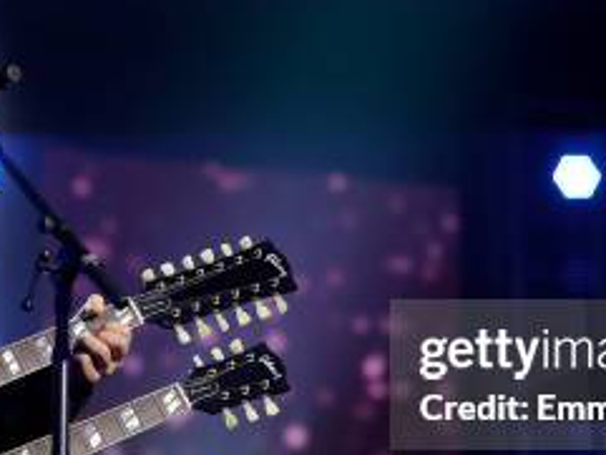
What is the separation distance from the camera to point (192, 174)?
1023cm

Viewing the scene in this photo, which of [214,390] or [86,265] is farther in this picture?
[214,390]

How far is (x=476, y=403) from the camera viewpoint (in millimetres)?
9987

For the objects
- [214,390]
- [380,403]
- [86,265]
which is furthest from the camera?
[380,403]

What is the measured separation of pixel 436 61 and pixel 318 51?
34cm

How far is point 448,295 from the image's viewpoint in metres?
10.1

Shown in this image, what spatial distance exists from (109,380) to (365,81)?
1231 mm

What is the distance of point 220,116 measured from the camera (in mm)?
10340

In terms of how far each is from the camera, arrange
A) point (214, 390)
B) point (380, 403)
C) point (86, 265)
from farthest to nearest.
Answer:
point (380, 403) > point (214, 390) > point (86, 265)

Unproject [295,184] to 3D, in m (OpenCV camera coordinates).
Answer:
(-0.02, -0.12, 10.30)

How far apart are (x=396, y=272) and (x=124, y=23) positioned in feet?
3.42

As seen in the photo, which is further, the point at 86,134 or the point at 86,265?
the point at 86,134

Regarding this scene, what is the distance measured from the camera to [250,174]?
1028cm

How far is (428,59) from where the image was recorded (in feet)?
34.4

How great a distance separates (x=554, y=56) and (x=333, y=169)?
0.72 m

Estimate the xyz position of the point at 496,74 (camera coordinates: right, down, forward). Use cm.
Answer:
(55, -44, 1047)

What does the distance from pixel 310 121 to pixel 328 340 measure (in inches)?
26.5

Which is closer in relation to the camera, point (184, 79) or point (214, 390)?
point (214, 390)

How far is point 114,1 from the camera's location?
33.9ft

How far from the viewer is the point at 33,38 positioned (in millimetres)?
10230

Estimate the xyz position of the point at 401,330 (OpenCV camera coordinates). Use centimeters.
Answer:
(27, 28, 1012)

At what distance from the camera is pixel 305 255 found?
33.4 ft

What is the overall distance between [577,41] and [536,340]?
997mm
